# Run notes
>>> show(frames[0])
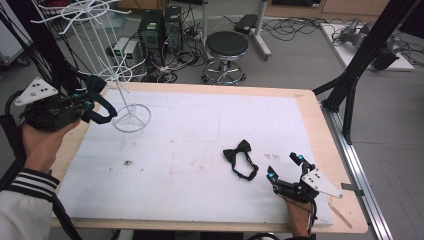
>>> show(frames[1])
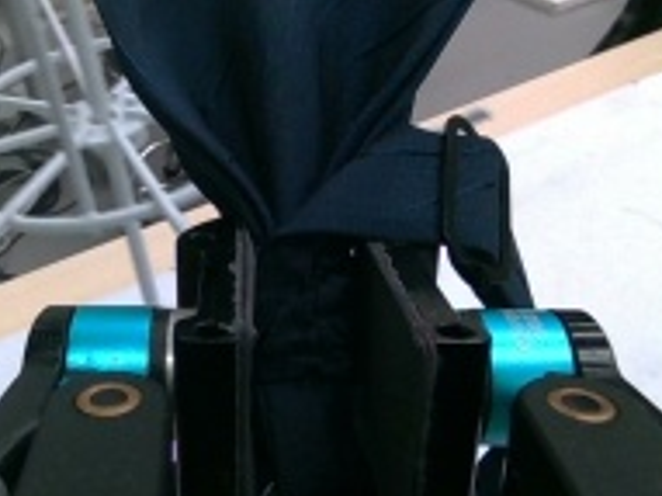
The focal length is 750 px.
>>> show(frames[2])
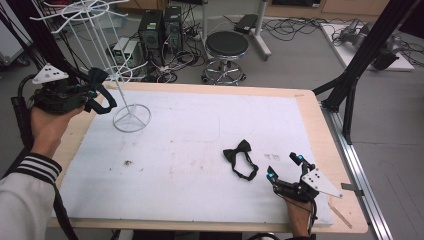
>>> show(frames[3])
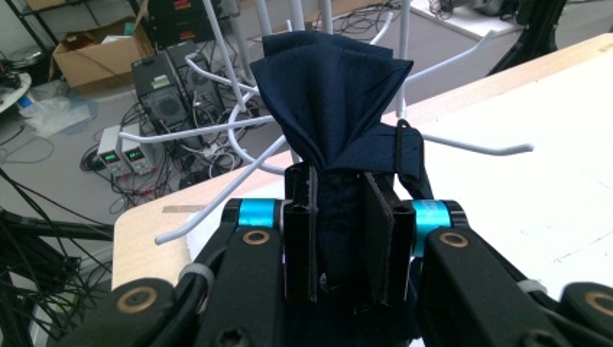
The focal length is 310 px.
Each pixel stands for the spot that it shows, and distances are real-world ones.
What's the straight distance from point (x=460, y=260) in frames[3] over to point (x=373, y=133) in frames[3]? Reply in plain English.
Looks like 0.045 meters.
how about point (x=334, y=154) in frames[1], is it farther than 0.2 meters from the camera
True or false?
false
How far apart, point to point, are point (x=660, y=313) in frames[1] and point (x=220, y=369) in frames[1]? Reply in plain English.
Around 0.396 meters.
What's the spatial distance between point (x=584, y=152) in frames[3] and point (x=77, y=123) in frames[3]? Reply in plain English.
roughly 2.292 meters
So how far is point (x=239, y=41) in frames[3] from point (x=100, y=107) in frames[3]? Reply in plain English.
That's roughly 1.053 meters.
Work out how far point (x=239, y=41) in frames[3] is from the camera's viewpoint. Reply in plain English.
Roughly 1.643 meters.
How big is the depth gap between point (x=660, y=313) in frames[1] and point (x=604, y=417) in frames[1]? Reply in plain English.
About 0.356 meters further away.
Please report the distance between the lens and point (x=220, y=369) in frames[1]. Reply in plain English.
That's 0.081 meters.
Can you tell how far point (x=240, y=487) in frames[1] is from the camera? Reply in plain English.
I'd estimate 0.084 meters.
